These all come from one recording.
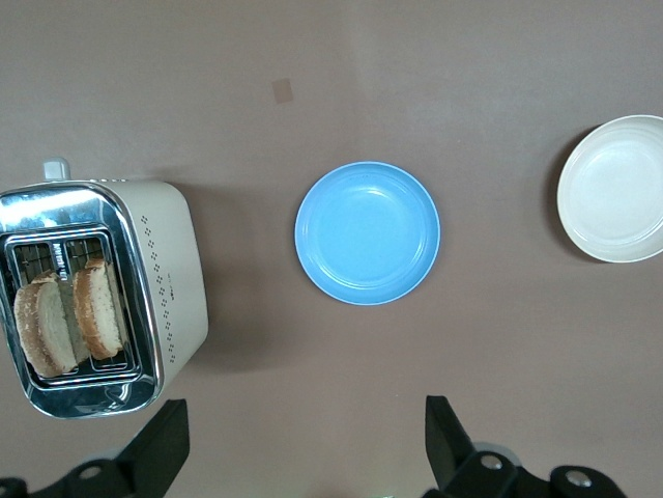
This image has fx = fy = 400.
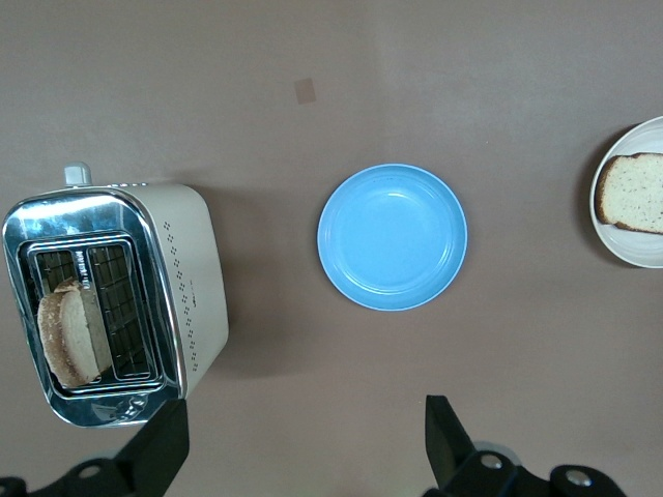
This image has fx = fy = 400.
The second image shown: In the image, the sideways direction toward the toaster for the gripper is left.
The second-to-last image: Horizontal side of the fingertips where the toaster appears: left
